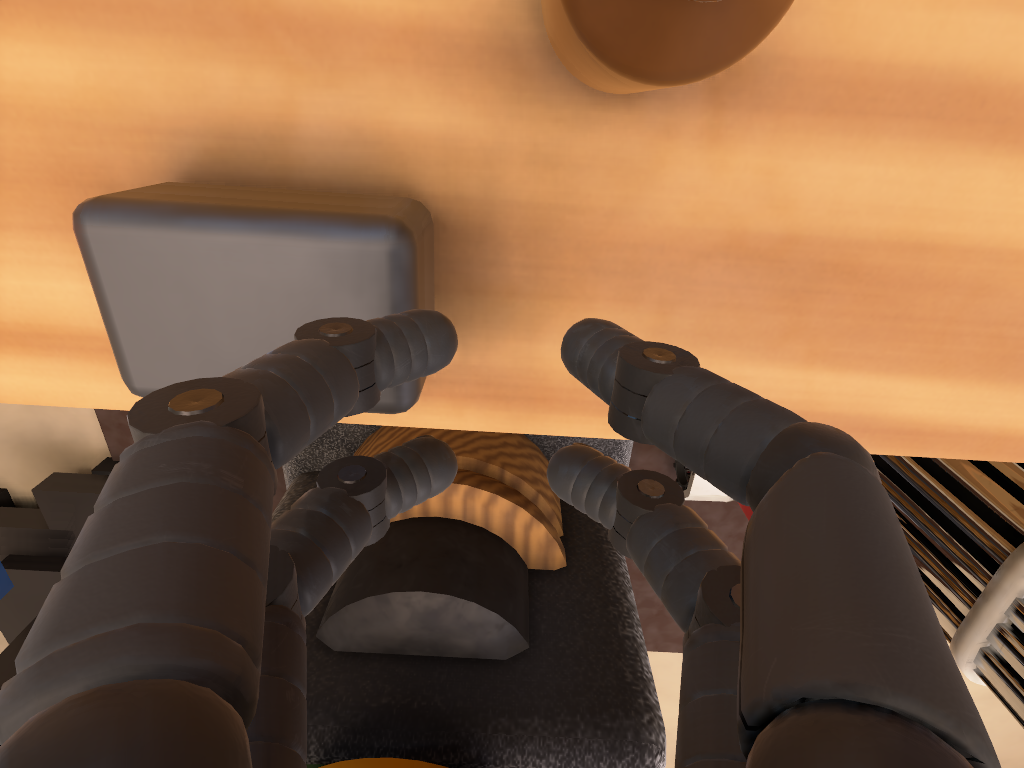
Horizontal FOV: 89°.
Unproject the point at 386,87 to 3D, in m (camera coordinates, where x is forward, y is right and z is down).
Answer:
(0.155, -0.037, -0.088)

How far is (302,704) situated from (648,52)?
0.415 feet

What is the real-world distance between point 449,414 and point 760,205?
133 mm

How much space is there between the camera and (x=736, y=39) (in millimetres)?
94

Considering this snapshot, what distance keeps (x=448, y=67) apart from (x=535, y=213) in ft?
0.160

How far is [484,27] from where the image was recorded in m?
0.148

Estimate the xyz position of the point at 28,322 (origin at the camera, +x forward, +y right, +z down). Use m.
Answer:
(0.192, -0.178, -0.023)

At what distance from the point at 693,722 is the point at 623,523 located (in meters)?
0.048

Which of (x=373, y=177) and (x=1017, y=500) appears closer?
(x=373, y=177)

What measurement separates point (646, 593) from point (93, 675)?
1443mm

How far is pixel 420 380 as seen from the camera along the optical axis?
0.159 metres

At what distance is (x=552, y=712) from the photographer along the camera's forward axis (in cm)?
64.5

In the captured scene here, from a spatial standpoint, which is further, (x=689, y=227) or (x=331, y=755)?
(x=331, y=755)

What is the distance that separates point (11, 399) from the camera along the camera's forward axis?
0.681 ft

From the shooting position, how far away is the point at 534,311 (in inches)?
7.37

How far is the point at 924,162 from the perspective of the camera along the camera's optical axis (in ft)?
0.533

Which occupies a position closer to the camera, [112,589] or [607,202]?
[112,589]

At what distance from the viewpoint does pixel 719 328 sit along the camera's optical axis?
0.621 ft

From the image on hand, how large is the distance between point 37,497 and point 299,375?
4.597ft

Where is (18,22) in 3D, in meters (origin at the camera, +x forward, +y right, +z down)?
(0.149, -0.141, -0.103)

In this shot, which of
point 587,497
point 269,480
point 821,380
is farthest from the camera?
point 821,380

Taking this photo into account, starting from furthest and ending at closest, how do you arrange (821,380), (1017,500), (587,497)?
1. (1017,500)
2. (821,380)
3. (587,497)

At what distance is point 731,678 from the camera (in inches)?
3.26
